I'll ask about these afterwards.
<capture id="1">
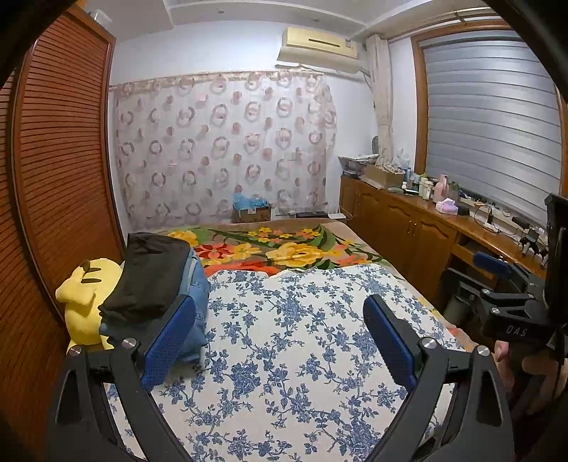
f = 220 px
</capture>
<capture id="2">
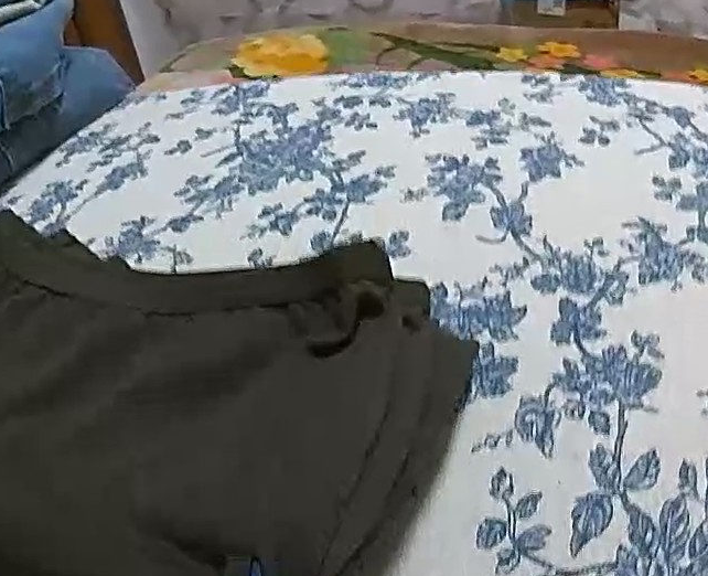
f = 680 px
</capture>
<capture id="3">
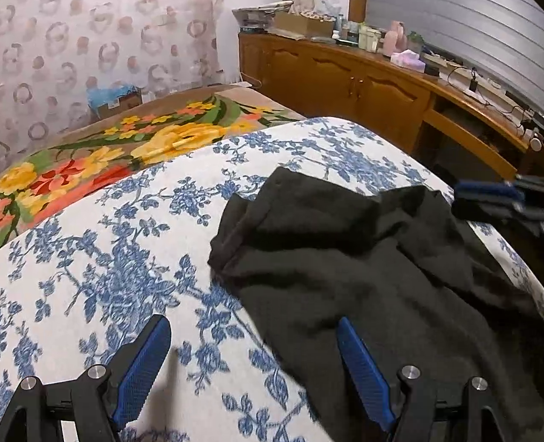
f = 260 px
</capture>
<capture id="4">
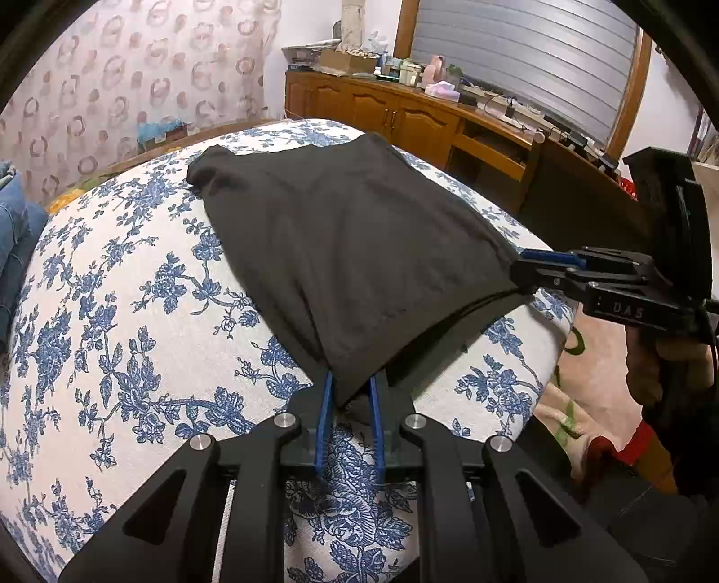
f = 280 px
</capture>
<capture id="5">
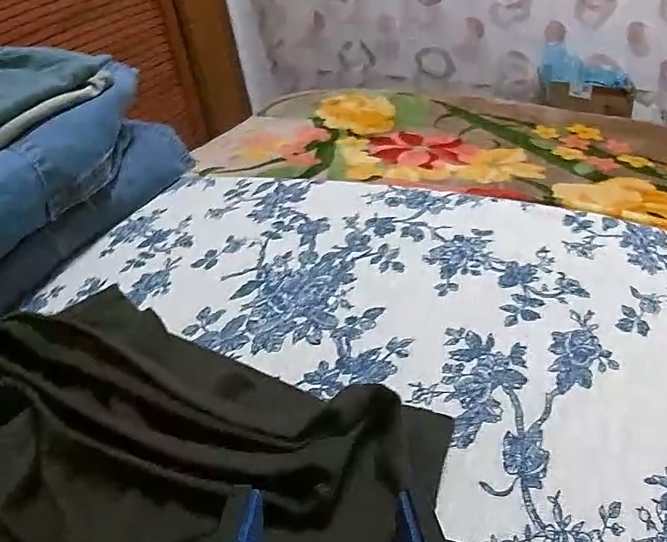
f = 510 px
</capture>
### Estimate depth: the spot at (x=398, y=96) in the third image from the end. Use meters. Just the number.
1.03

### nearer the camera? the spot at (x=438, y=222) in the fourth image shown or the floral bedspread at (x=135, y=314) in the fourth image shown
floral bedspread at (x=135, y=314) in the fourth image shown

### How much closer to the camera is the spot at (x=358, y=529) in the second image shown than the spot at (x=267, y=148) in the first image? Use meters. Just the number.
1.83

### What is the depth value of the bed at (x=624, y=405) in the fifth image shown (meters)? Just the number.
0.18

